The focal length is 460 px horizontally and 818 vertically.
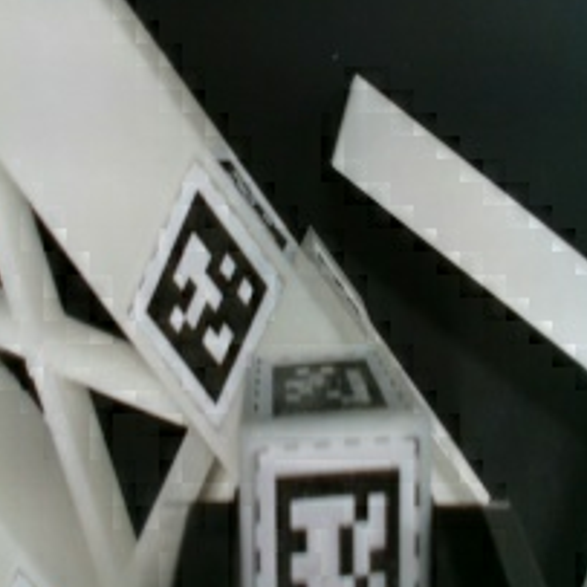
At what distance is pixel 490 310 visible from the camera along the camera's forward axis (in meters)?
0.199

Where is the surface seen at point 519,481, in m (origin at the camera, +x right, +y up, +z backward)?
(0.102, -0.048, -0.206)

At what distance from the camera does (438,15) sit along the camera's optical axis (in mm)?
189

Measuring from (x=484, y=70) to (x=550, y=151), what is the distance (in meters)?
0.035

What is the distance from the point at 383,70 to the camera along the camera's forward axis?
192mm

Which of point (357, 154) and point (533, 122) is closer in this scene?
point (357, 154)

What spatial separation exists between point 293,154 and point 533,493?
0.453ft

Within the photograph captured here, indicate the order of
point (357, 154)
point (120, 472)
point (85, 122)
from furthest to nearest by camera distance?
1. point (120, 472)
2. point (357, 154)
3. point (85, 122)

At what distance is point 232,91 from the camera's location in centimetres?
19.7

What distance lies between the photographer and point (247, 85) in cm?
19.6

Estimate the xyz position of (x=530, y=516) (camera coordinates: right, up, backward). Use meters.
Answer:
(0.108, -0.057, -0.207)

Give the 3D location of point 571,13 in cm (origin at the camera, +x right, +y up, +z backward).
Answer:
(11.4, 6.5, -18.7)

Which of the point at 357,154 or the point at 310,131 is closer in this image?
the point at 357,154

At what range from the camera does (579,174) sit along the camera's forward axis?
192mm

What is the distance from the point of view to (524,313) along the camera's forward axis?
0.551 feet

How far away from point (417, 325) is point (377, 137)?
60mm

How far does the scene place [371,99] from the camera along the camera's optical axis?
0.163 metres

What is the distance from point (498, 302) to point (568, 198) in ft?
0.123

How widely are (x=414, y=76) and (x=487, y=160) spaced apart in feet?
0.121

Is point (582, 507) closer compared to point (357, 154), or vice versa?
point (357, 154)

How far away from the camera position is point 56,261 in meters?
0.207

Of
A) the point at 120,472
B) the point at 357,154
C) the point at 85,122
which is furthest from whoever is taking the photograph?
the point at 120,472
